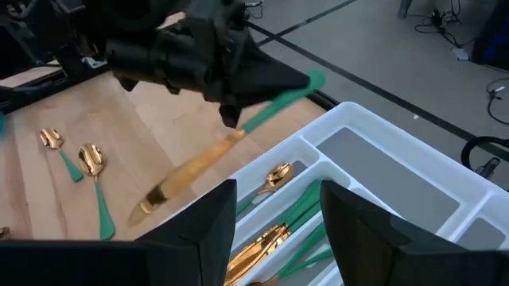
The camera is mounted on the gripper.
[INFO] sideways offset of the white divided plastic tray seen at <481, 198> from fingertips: right: 0.283 metres
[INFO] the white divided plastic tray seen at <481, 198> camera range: 0.333 metres
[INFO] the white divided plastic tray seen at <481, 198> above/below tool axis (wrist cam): down: 0.127 metres
